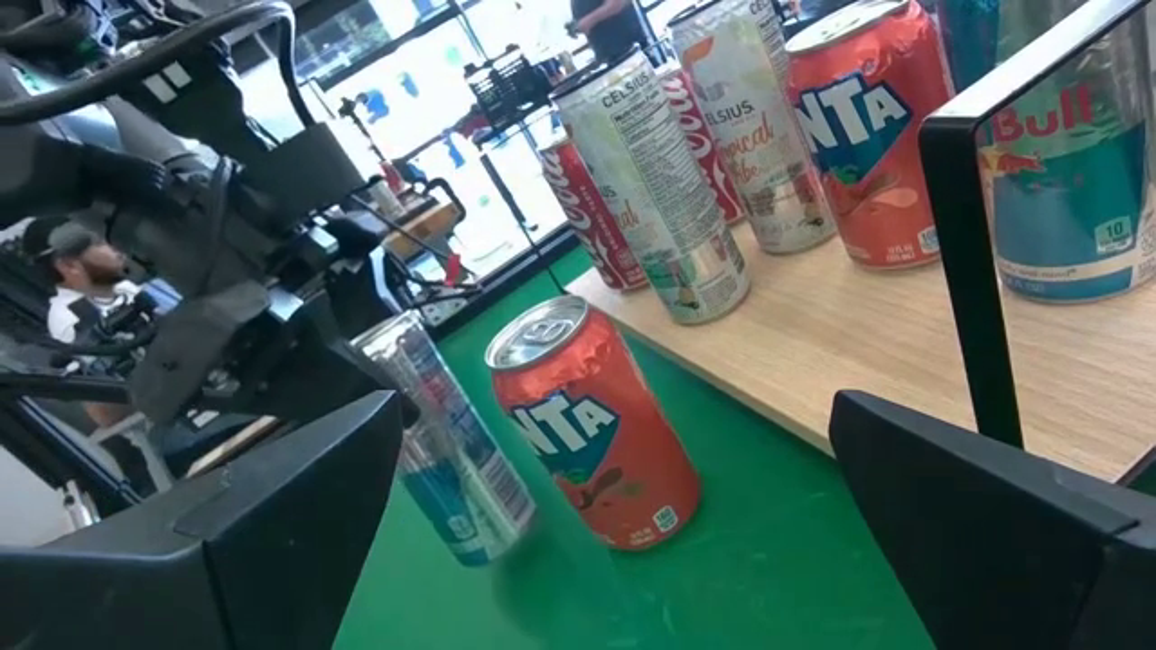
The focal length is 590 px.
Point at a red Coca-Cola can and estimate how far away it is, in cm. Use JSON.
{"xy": [564, 168], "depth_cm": 39.8}
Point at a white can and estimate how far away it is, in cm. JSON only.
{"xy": [620, 118], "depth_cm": 29.6}
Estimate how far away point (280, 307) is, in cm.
23.2
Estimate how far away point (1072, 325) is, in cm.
22.0
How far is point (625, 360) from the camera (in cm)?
26.2
